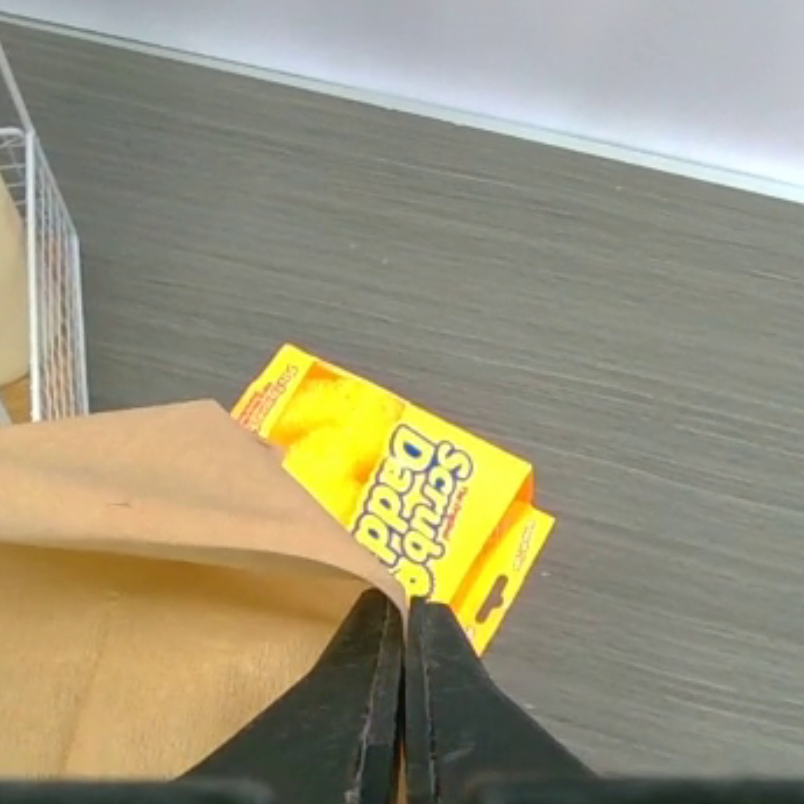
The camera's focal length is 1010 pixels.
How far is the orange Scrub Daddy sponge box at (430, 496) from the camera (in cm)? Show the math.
Physical size ≈ 15.6 cm
Endpoints: (270, 364), (525, 575)
Size in the image = sqrt((525 - 270)^2 + (575 - 364)^2) = 331 px
Distance = focal length * physical size / size in the image = 1010 * 15.6 / 331 = 47.6 cm
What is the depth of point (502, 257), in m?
0.558
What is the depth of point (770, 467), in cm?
50.5
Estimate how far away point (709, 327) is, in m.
0.541
